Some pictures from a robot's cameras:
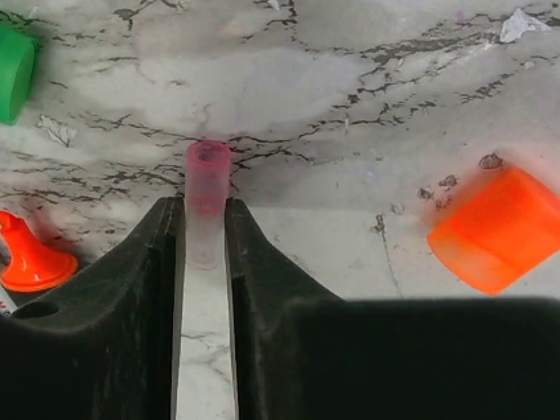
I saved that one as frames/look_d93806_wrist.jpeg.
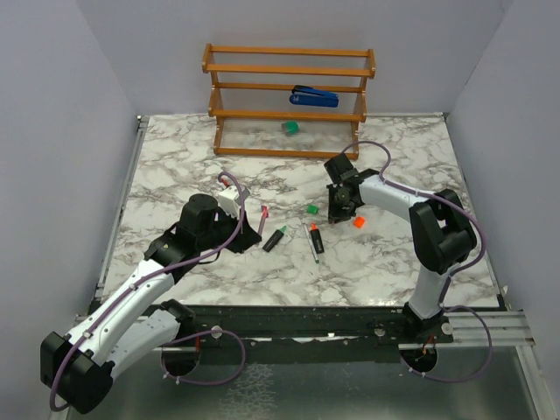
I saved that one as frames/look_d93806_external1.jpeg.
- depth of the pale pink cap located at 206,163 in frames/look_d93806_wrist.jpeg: 15 centimeters
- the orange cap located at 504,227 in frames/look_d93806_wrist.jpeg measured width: 3 centimeters
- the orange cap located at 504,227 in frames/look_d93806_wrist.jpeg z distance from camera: 14 centimeters
